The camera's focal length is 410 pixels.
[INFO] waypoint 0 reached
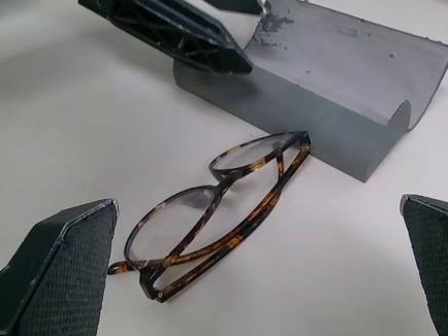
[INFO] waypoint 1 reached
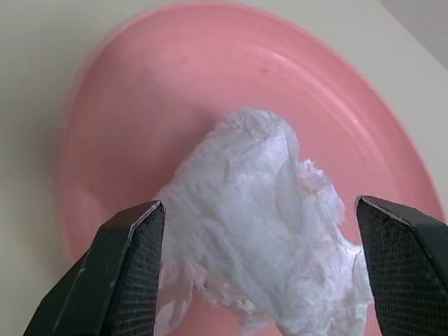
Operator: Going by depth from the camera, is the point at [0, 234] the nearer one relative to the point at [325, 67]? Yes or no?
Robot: yes
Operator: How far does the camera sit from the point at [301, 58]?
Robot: 249 mm
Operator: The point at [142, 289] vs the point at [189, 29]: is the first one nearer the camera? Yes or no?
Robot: yes
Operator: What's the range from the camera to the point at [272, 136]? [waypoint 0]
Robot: 263 mm
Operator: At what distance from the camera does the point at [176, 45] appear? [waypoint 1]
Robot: 204 mm
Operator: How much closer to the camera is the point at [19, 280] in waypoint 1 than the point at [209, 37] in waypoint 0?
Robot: 109 mm
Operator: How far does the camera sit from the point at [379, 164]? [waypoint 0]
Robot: 255 mm
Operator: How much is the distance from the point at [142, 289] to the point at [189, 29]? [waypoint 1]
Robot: 165 mm
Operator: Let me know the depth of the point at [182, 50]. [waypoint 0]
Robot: 246 mm
